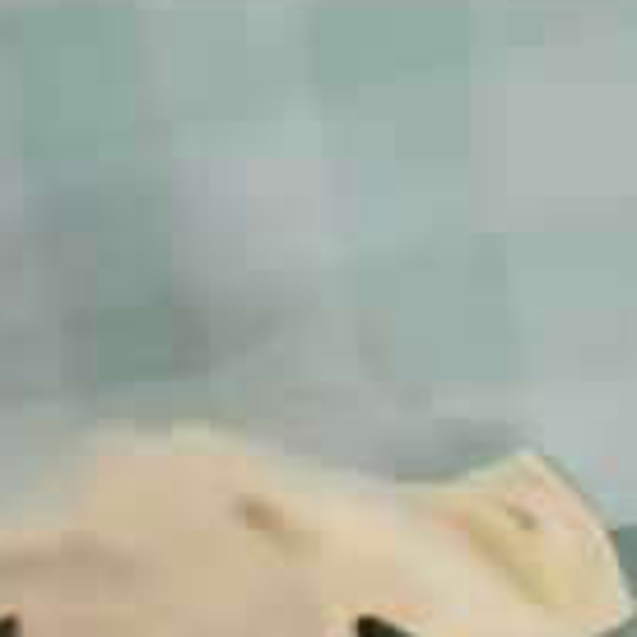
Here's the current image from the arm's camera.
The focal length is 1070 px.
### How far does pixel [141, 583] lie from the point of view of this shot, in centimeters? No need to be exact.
30 centimeters

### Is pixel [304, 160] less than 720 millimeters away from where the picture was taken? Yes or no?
Yes

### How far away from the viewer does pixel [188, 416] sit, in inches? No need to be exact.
12 inches

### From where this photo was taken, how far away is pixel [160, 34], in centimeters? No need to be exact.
29 centimeters

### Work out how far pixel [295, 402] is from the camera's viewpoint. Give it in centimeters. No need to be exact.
30 centimeters

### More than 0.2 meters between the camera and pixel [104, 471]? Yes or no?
Yes

